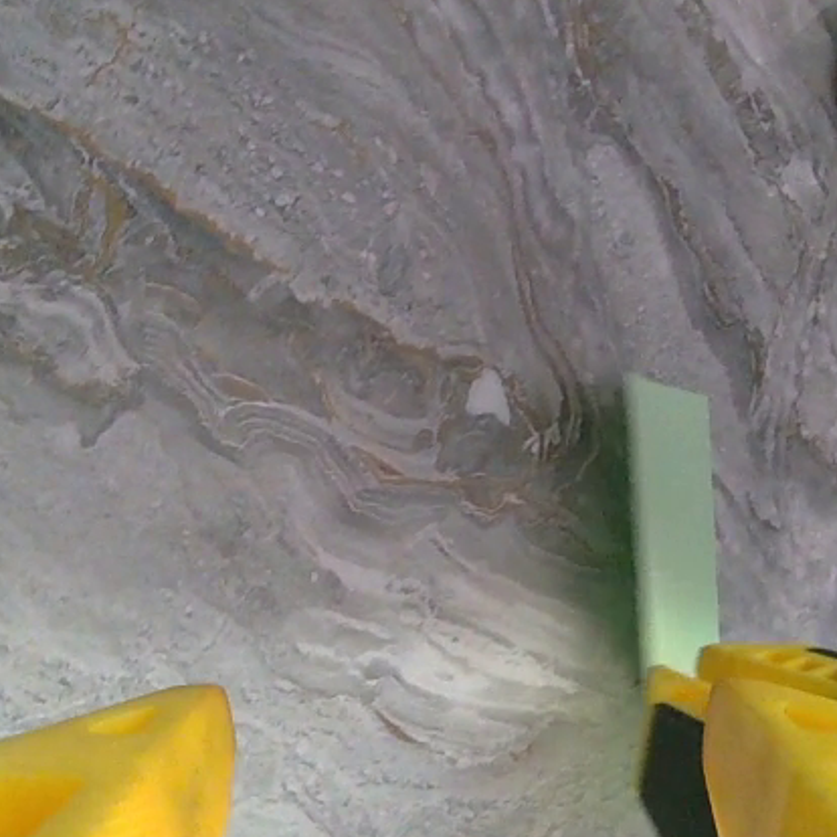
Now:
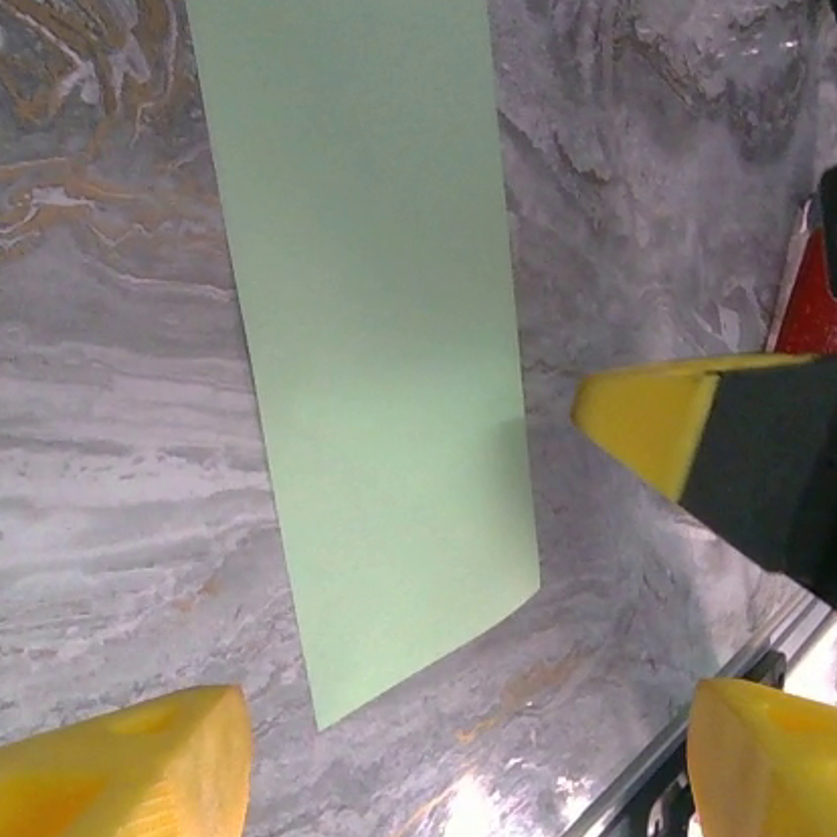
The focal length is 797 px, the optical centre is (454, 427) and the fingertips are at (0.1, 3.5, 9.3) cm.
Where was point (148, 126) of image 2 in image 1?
[553, 466]
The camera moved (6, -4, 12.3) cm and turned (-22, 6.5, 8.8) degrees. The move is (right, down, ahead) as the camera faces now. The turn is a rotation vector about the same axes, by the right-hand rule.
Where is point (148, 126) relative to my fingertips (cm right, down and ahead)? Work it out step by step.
Same point in image 1: (553, 466)
Lens distortion: small
Without the rotation = (553, 466) rotated by (22, -6.5, -8.8) degrees = (445, 142)
Shift in x = 445 - 148 = 297 px
Pixels from centre = 445 - 454 = -9 px
Depth = (focal length * move right - pixels from centre * move ahead) / shift = (797 * 6 - (-9) * 12.3) / 297 = (4782 - (-110.7)) / 297 = 4892.7 / 297 = 16.5 cm
Right of the camera = (x - centre x) * depth / focal length = (148 - 454) * 16.5 / 797 = -6.3 cm
Down from the camera = (y - centre y) * depth / focal length = (126 - 427) * 16.5 / 797 = -6.2 cm
From the fingertips = (right, down, depth) - fingertips = (-6.3, -6.2, 16.5) - (0.1, 3.5, 9.3) = (-6.4, -9.7, 7.2) cm
Is that point where the fingertips would close? no
